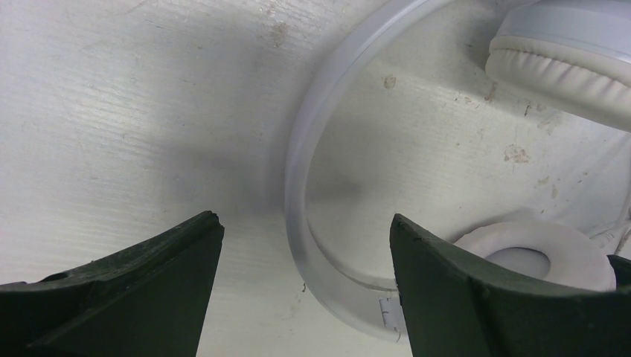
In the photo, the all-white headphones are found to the right of the gripper.
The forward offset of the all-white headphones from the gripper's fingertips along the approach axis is 0.022 m.
